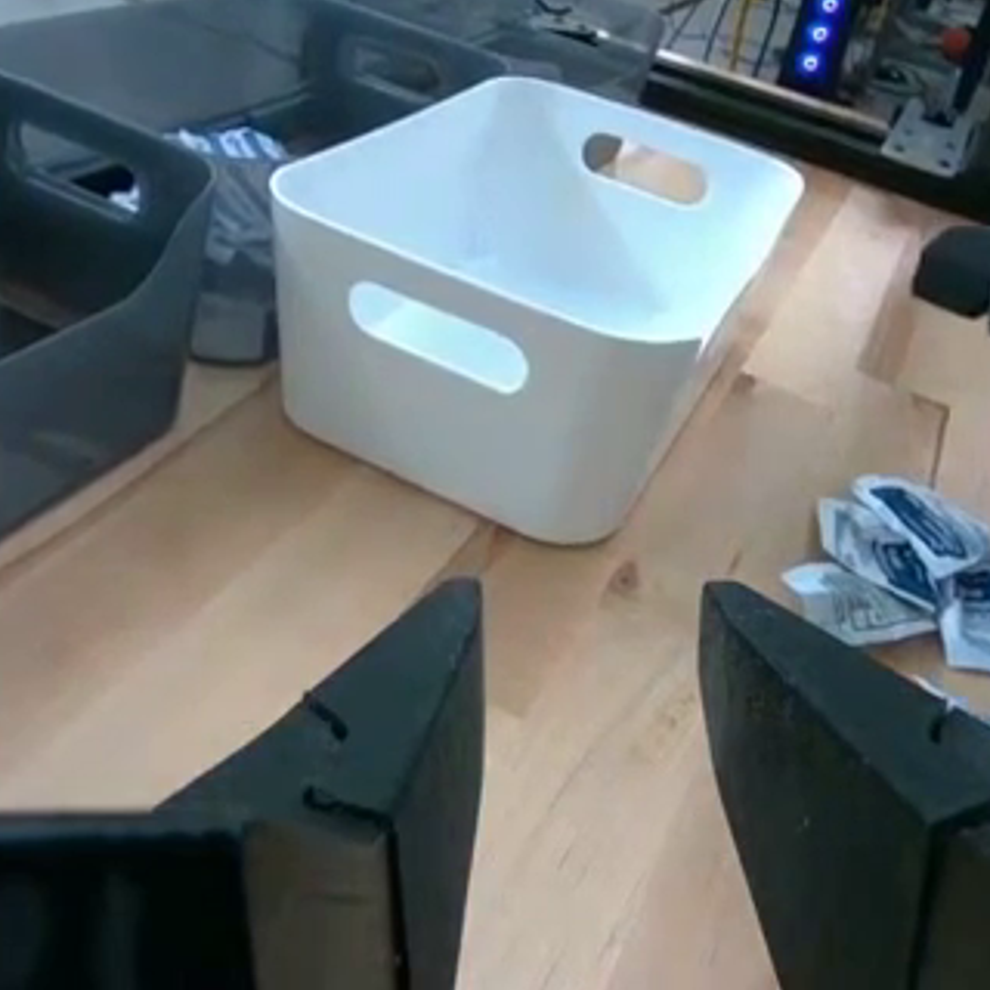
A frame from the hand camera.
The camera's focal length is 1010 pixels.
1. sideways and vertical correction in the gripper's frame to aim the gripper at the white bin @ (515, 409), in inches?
0.3 in to the left and 1.3 in down
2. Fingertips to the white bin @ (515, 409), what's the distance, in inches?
roughly 7.0 in
